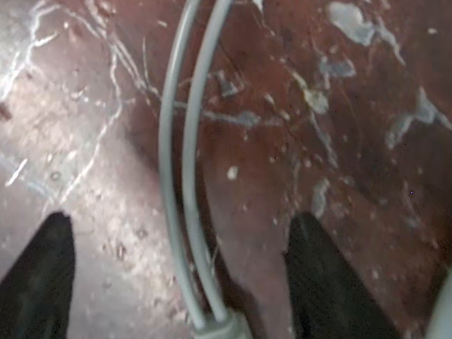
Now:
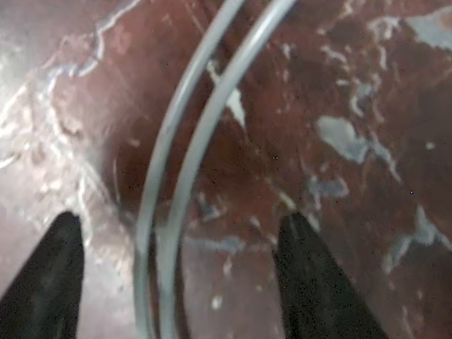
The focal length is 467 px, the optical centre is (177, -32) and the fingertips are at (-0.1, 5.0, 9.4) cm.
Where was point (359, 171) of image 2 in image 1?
[365, 53]
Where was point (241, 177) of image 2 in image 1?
[258, 57]
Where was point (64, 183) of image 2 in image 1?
[98, 59]
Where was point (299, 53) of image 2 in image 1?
out of view
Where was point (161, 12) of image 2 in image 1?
out of view
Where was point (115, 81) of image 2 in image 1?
out of view
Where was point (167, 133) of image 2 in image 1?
[189, 14]
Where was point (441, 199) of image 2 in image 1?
[441, 81]
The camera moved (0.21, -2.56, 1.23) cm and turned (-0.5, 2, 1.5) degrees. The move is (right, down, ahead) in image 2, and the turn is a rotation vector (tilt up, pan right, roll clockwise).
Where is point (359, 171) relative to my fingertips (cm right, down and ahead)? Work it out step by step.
In image 1: (365, 53)
Lens distortion: small
Without the rotation = (365, 53) rotated by (0.5, -2, -1.5) degrees = (348, 43)
Parallax in y = 43 - 171 = -128 px
Pixels from centre = 43 - (-32) = 75 px
Depth = (focal length * move down - pixels from centre * move ahead) / parallax = (467 * (-2.56) - 75 * 1.23) / (-128) = (-1195.52 - 92.25) / (-128) = -1287.77 / (-128) = 10.1 cm
Right of the camera: about 3.9 cm
Down from the camera: about 4.1 cm
Offset = (right, down, depth) - fingertips = (3.9, 4.1, 10.1) - (-0.1, 5.0, 9.4) = (4.0, -0.9, 0.7) cm
Between the fingers? maybe
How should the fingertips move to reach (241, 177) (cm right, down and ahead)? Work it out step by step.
In image 1: (258, 57)
Lens distortion: small
Without the rotation = (258, 57) rotated by (0.5, -2, -1.5) degrees = (243, 50)
Parallax in y = 50 - 177 = -127 px
Pixels from centre = 50 - (-32) = 82 px
Depth = (focal length * move down - pixels from centre * move ahead) / parallax = (467 * (-2.56) - 82 * 1.23) / (-127) = (-1195.52 - 100.86) / (-127) = -1296.38 / (-127) = 10.2 cm
Right of the camera: about 1.4 cm
Down from the camera: about 4.3 cm
Offset = (right, down, depth) - fingertips = (1.4, 4.3, 10.2) - (-0.1, 5.0, 9.4) = (1.5, -0.7, 0.8) cm
Between the fingers? maybe
